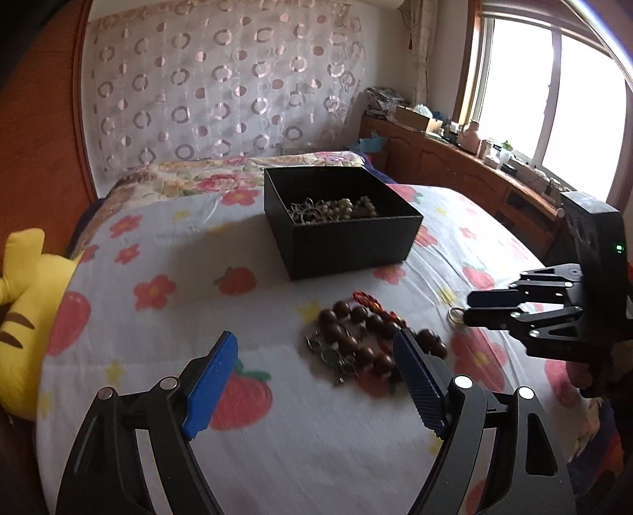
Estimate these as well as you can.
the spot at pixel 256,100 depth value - 1558 mm.
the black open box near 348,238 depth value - 196 mm.
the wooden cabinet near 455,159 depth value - 1238 mm.
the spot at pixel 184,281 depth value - 195 mm.
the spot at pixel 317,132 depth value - 1908 mm.
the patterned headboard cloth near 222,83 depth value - 1346 mm.
